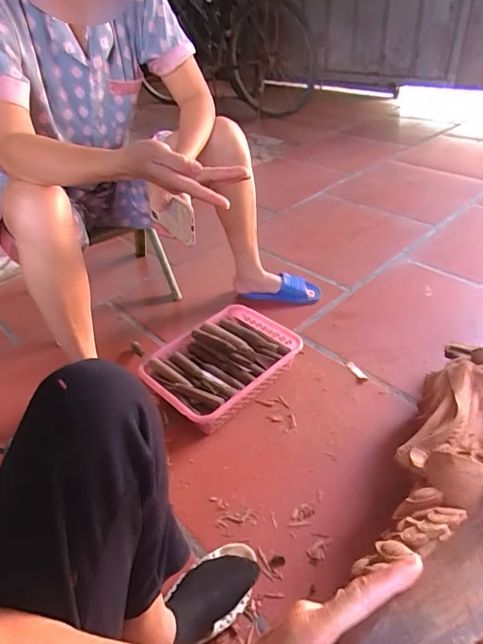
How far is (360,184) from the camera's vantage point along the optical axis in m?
1.795

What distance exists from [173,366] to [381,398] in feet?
1.504

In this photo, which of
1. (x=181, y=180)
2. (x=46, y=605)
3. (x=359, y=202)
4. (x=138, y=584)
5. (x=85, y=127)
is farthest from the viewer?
(x=359, y=202)

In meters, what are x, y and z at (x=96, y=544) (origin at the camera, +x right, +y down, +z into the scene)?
(-0.123, 0.188, 0.354)

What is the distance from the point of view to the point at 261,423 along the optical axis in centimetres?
85.6

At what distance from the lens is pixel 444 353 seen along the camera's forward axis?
0.917 meters

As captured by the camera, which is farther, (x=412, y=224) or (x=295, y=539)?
(x=412, y=224)

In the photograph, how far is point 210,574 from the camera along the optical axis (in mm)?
623

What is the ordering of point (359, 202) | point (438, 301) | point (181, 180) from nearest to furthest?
point (181, 180), point (438, 301), point (359, 202)

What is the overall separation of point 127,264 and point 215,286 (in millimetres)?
306

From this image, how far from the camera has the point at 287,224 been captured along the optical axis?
4.958 ft

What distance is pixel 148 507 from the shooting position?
39.1cm

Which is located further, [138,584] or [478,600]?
[138,584]

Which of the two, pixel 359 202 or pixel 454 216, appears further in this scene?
pixel 359 202

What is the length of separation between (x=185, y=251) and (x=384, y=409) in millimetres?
821

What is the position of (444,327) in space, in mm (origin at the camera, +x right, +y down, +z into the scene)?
(513, 15, 1055)

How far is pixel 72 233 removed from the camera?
66.7 cm

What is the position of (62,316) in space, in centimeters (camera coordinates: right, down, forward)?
(-32.6, -1.1, 76.4)

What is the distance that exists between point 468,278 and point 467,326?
22.9 cm

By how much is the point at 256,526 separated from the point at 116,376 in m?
0.458

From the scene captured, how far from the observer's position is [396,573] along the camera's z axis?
27.3cm

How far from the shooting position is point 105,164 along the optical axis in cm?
56.4

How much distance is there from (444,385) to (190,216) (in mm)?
534
